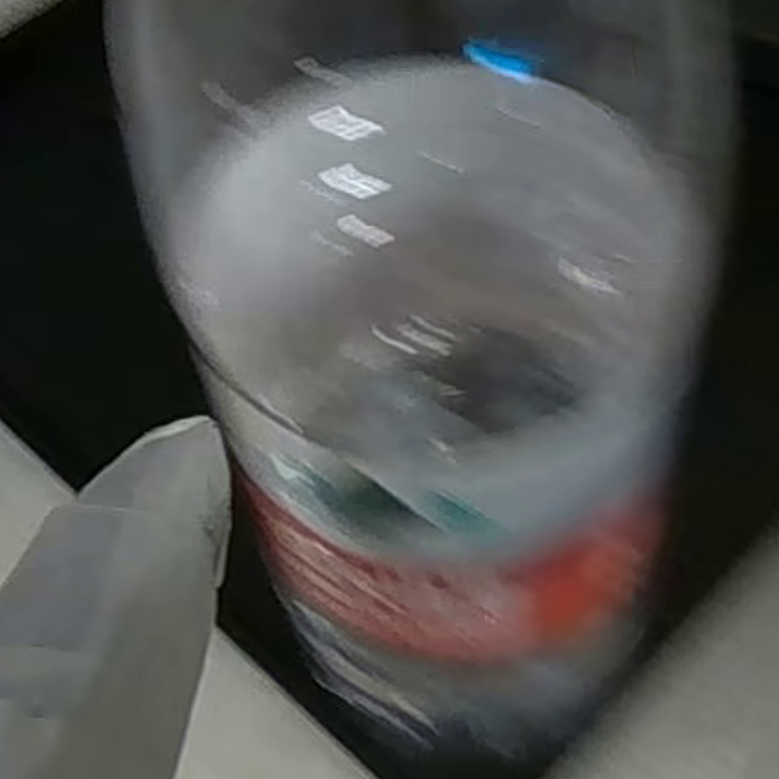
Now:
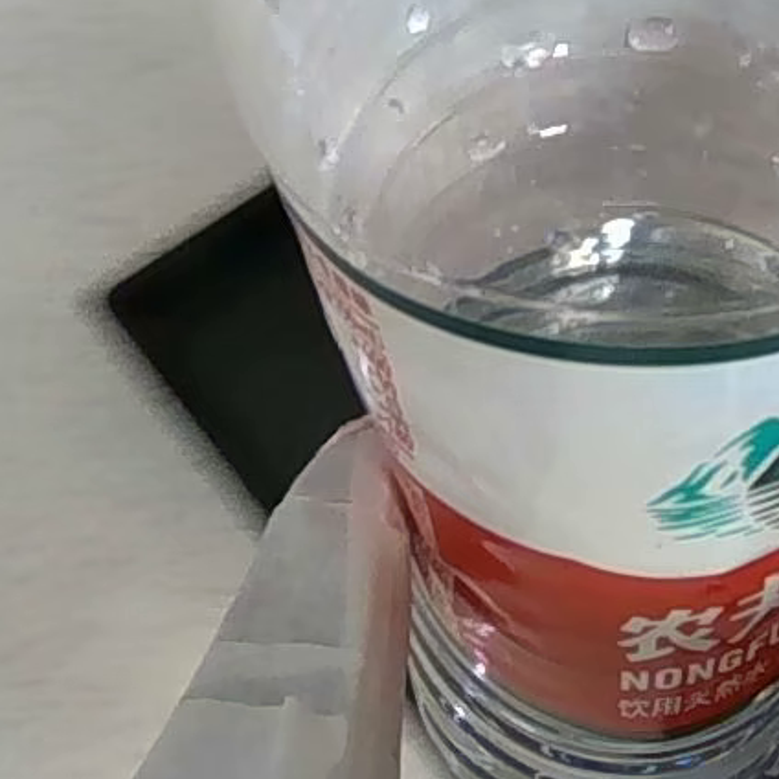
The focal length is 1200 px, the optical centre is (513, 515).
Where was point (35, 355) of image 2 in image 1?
out of view
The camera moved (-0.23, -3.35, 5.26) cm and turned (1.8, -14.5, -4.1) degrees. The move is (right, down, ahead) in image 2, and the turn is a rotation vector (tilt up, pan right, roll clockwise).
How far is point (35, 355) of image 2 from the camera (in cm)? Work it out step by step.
Same point in image 1: out of view, so can't triangulate
Depth by eye ≈ 34.2 cm
